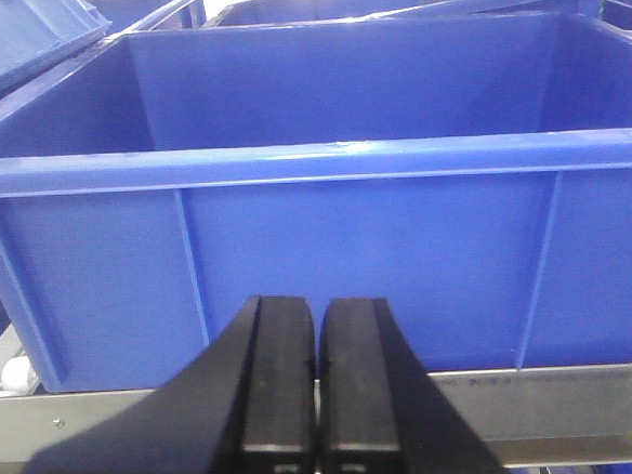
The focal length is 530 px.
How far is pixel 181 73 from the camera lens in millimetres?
568

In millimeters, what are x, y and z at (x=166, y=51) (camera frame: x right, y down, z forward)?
(-160, -198, 558)

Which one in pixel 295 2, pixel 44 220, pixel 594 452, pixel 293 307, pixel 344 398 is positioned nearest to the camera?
pixel 344 398

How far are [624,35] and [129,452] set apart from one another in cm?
50.1

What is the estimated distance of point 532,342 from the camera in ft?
1.120

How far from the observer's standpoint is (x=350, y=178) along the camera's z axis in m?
0.261

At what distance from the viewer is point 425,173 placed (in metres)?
0.261

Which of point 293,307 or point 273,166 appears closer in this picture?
point 293,307

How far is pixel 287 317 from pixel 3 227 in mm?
231

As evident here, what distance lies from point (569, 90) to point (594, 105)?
50mm

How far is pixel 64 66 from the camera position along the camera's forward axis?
1.459 ft

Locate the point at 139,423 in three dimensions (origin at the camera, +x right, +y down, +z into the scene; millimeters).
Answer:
(-23, 24, 71)

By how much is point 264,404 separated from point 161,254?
221mm

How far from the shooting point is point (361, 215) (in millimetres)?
286

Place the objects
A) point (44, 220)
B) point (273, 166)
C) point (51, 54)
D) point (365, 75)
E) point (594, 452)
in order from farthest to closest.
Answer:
point (365, 75) → point (51, 54) → point (594, 452) → point (44, 220) → point (273, 166)

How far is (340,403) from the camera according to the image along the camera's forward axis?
0.084m

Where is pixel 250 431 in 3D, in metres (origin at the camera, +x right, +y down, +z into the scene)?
(-0.010, 0.029, 0.081)

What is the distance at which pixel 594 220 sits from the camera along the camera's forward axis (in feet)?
0.974

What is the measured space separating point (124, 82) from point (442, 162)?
0.389 metres

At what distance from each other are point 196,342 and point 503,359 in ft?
0.633

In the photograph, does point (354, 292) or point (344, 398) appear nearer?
point (344, 398)

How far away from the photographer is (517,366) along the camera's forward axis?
345 mm

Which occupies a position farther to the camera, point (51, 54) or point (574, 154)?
point (51, 54)
